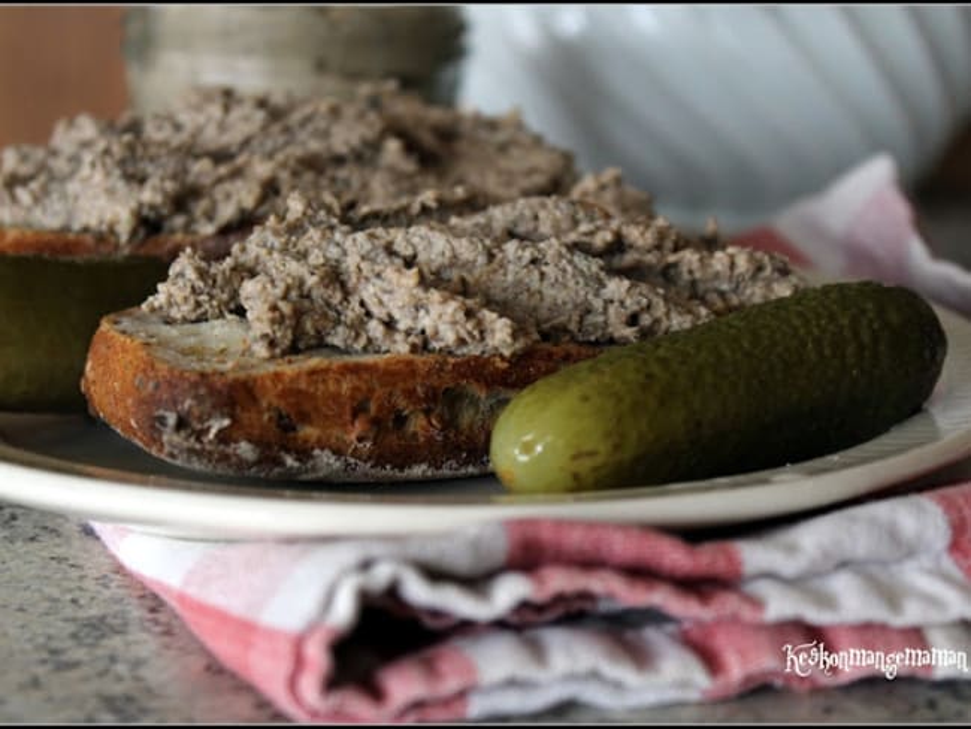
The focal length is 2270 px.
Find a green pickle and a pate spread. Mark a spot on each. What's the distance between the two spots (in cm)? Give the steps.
Green pickle: at (728, 395), depth ≈ 32.6 cm
Pate spread: at (471, 280), depth ≈ 34.3 cm
Gap across the image ≈ 4.1 cm
Depth gap = 34.3 - 32.6 = 1.7 cm
Total distance = √(gap across the image² + depth gap²) = √(4.1² + 1.7²) = 4.4 cm
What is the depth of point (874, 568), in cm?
31.2
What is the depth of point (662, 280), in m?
0.367
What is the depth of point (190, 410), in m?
0.328
